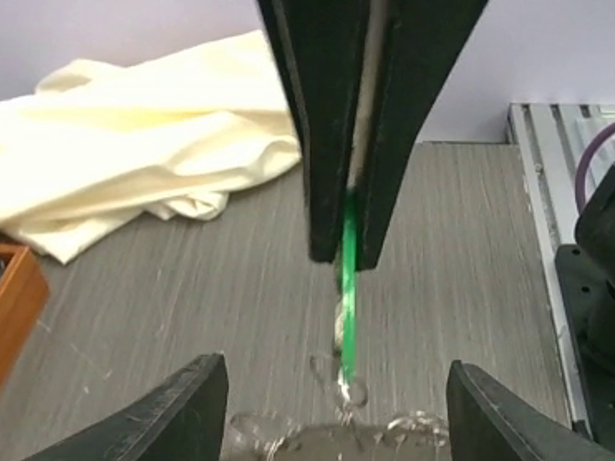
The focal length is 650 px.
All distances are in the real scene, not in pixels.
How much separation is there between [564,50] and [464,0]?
0.581m

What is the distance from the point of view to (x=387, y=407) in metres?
0.425

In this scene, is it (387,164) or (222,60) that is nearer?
(387,164)

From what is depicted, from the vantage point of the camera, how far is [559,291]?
1.604 ft

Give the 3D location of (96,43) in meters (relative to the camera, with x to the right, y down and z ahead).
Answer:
(-0.206, -0.182, 0.672)

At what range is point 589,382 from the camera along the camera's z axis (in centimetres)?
41.7

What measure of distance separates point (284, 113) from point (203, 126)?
7.0 cm

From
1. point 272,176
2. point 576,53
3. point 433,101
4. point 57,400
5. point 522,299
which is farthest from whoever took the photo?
point 576,53

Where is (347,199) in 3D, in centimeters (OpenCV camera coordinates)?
(0.9, -0.7, 15.1)

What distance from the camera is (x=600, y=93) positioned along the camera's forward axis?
2.168 ft

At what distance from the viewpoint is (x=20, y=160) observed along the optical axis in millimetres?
547

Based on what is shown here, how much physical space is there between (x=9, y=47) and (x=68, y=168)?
0.220 metres

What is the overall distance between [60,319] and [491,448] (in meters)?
0.457

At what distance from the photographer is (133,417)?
10.3cm

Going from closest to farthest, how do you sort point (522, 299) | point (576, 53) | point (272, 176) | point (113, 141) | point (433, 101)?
point (433, 101)
point (522, 299)
point (113, 141)
point (272, 176)
point (576, 53)

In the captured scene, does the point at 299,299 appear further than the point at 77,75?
No

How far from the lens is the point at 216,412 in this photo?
5.32 inches

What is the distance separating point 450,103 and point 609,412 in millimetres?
379

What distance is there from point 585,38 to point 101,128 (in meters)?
0.453

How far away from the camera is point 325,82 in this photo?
0.415ft

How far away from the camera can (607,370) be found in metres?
0.417

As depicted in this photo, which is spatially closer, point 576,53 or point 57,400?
point 57,400

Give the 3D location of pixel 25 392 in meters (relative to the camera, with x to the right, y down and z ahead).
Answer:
(-0.196, 0.113, 0.453)
